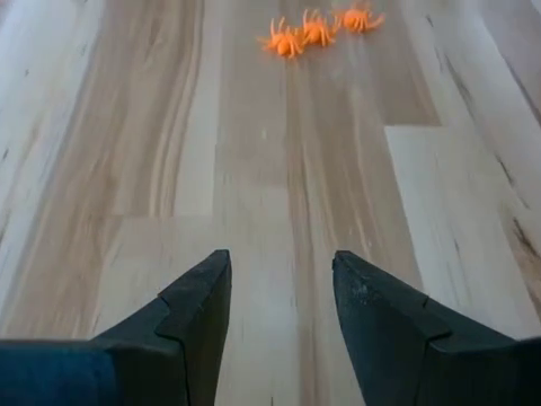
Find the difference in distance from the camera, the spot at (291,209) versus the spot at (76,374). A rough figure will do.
about 132 mm
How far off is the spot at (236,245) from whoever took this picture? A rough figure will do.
about 155 mm
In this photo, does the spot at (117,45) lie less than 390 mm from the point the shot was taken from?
yep
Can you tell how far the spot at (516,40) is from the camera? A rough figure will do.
about 247 mm
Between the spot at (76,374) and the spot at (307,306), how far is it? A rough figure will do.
about 117 mm
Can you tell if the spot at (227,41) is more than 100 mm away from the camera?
yep
